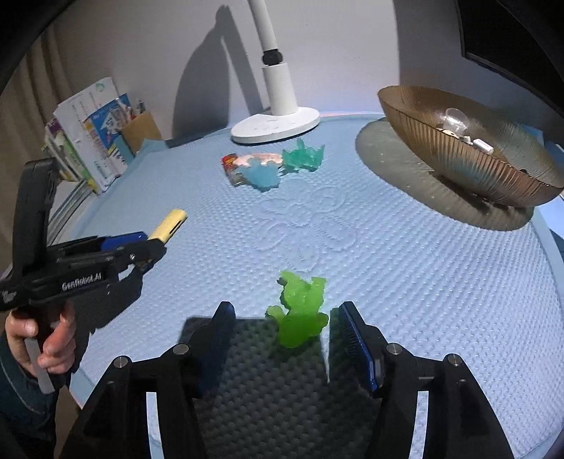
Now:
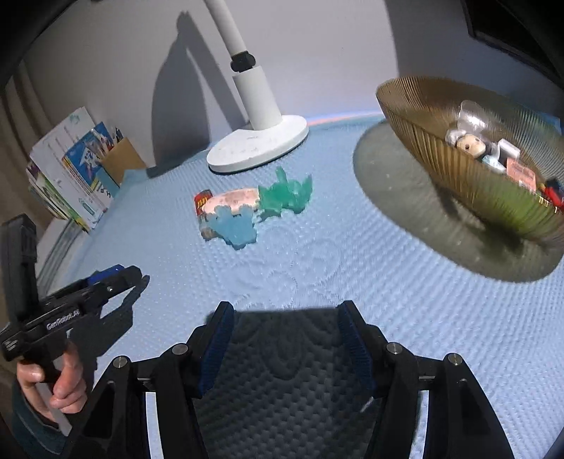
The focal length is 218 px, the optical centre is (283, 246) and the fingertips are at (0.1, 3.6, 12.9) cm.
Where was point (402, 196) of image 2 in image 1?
[391, 167]
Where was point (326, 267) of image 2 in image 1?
[334, 202]
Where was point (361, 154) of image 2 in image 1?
[362, 139]
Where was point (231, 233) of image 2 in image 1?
[259, 179]
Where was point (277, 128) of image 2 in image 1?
[294, 115]
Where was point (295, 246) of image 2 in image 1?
[310, 190]
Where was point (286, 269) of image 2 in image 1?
[303, 203]
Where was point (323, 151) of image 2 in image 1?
[331, 135]
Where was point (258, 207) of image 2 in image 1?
[281, 164]
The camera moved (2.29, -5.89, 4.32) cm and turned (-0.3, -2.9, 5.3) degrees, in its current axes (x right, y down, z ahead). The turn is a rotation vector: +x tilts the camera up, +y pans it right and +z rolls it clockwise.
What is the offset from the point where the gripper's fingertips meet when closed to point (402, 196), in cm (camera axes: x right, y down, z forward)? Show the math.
In image 1: (391, 167)
Lens distortion: too large to triangulate
Estimated depth ≈ 15.9 cm
Right of the camera ≈ 9.9 cm
Down from the camera ≈ -4.2 cm
Offset = (right, down, depth) − fingertips = (9.9, -4.2, 15.9) − (0.1, 3.6, 12.9) = (9.8, -7.8, 3.0) cm
Between the fingers? no
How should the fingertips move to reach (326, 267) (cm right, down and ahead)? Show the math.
In image 1: (334, 202)
Lens distortion: small
Without the rotation = (334, 202) rotated by (0.3, 2.9, -5.3) degrees = (341, 195)
Shift in y = 195 − 267 = -72 px
Pixels from centre = 195 − 246 = -51 px
Depth = (focal length × move down − pixels from centre × move ahead) ÷ shift = (218 × (-5.89) − (-51) × 4.32) ÷ (-72) = (-1284.02 − (-220.32)) ÷ (-72) = -1063.7 ÷ (-72) = 14.8 cm
Right of the camera = (x − centre x) × depth ÷ focal length = (326 − 283) × 14.8 ÷ 218 = 2.9 cm
Down from the camera = (y − centre y) × depth ÷ focal length = (267 − 246) × 14.8 ÷ 218 = 1.4 cm
Offset = (right, down, depth) − fingertips = (2.9, 1.4, 14.8) − (0.1, 3.6, 12.9) = (2.8, -2.2, 1.9) cm
Between the fingers? no
